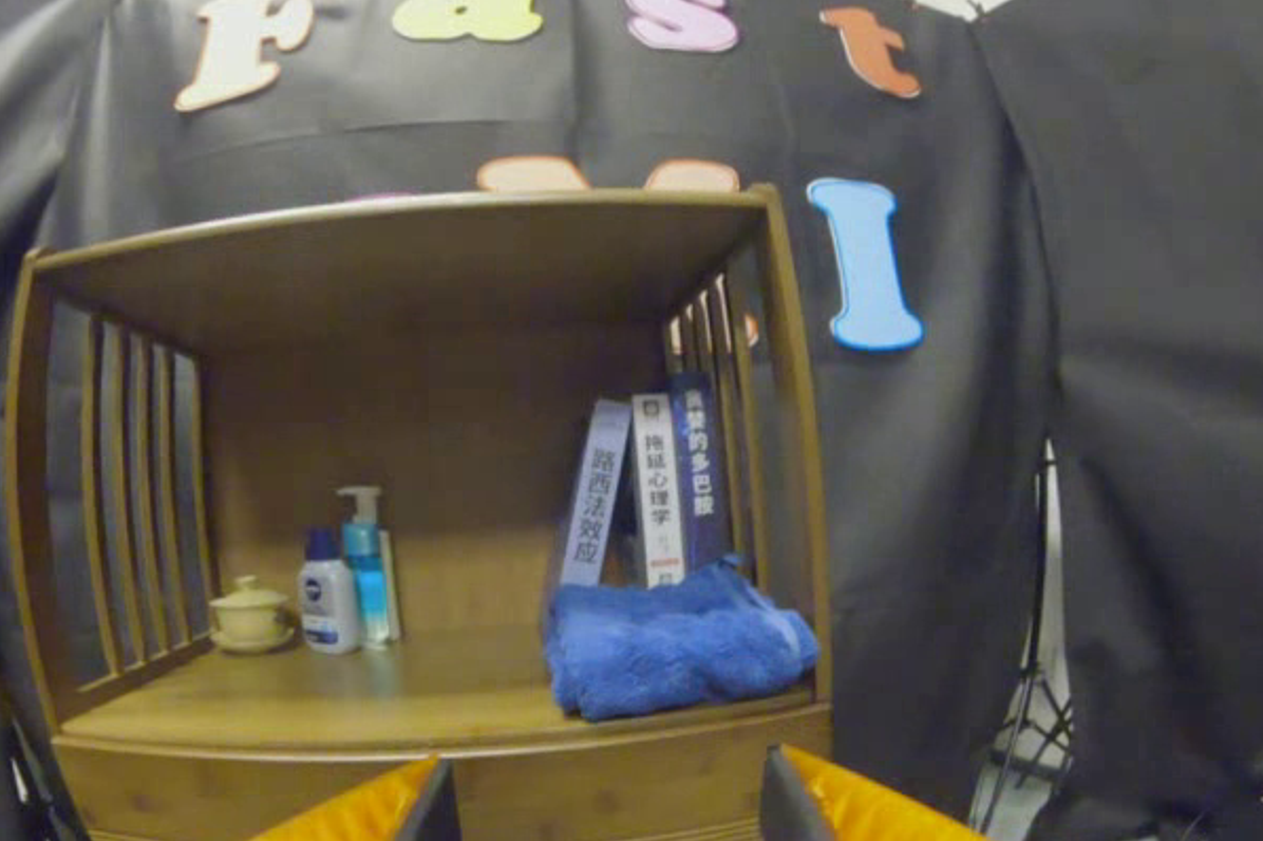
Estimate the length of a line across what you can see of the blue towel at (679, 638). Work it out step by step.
Physical size ≈ 16.7 cm
Endpoints: (546, 659), (802, 619)
Size in pixels = √((802 − 546)² + (659 − 619)²) = 259 px
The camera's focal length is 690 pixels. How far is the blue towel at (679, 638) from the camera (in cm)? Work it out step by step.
Distance = focal length × physical size ÷ size in pixels = 690 × 16.7 ÷ 259 = 44.5 cm
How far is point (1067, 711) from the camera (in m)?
1.098
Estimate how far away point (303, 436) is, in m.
0.717
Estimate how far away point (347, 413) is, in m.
0.726
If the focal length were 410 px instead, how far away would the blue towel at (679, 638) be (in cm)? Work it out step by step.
Distance = focal length × physical size ÷ size in pixels = 410 × 16.7 ÷ 259 = 26.4 cm
